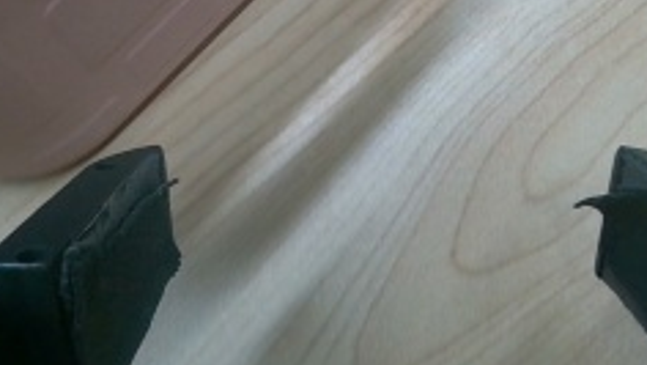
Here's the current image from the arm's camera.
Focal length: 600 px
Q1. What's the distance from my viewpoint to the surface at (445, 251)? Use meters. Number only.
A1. 0.124

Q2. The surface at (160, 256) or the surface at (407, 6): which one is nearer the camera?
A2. surface at (160, 256)

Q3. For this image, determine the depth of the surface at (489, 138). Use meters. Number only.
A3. 0.132

